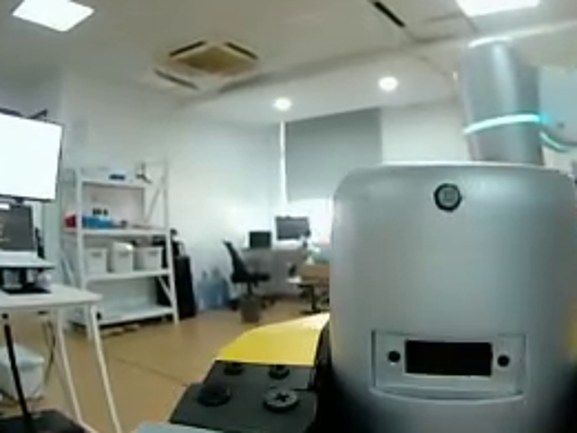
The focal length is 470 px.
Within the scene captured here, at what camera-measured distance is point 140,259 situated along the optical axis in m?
4.80

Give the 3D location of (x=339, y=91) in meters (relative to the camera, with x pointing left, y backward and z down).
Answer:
(-0.541, -5.036, -1.369)

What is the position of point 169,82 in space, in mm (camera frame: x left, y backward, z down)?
(1400, -5010, -1378)

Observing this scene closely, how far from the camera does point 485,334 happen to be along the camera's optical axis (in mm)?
72

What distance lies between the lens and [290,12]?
3437 millimetres

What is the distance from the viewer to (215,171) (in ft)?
19.03

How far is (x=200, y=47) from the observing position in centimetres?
408.7

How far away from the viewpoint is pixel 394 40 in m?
3.94

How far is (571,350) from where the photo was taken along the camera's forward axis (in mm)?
72

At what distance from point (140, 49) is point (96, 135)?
3.791 ft

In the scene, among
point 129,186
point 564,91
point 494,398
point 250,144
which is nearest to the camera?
point 494,398

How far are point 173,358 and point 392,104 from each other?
366.4cm

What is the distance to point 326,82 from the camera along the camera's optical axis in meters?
4.79

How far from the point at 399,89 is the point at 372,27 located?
134.5 cm

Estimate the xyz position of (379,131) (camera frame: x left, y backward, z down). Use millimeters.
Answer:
(-1050, -5314, -989)

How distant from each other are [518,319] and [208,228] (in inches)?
225.38

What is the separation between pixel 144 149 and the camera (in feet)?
16.88

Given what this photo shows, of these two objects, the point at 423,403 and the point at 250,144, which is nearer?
the point at 423,403

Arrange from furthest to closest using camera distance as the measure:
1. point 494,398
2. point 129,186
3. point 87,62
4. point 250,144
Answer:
1. point 250,144
2. point 129,186
3. point 87,62
4. point 494,398

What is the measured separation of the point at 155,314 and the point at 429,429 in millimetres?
5039

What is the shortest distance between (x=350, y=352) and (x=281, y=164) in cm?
615.3

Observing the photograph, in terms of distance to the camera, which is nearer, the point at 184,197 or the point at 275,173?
the point at 184,197

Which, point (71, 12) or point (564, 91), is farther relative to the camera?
point (71, 12)
